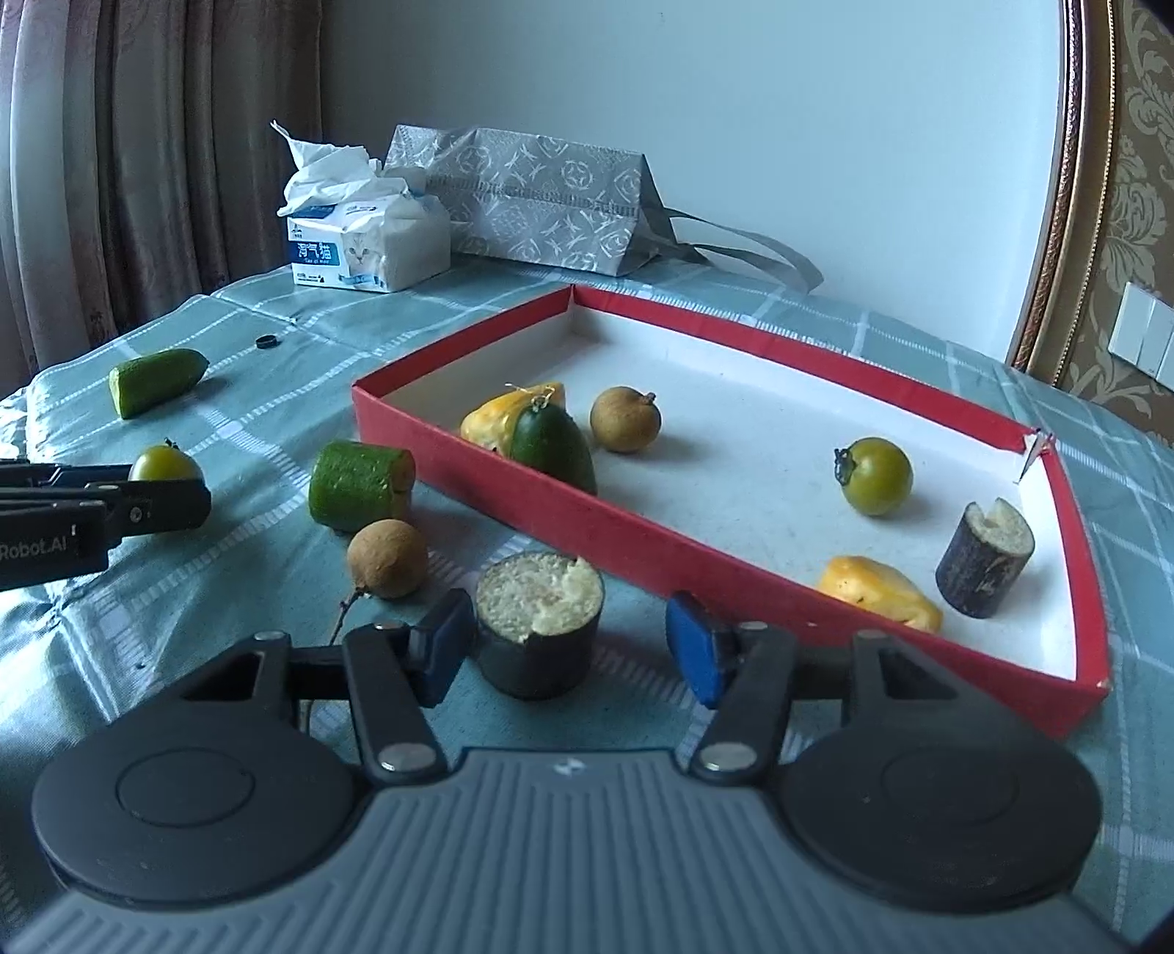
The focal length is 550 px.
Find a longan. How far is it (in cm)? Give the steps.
Pixel: (387, 558)
Opposite edges: (387, 519), (387, 599)
Size in pixels = 599 − 519 = 80 px
True size ≈ 2.6 cm
Depth = focal length × true size ÷ size in pixels = 550 × 2.6 ÷ 80 = 17.9 cm
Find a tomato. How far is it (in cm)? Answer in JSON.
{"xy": [875, 476], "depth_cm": 20.3}
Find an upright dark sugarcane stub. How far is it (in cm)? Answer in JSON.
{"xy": [540, 624], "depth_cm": 13.2}
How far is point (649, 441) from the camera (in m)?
0.237
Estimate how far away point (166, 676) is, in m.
0.134
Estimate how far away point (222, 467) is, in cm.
22.8
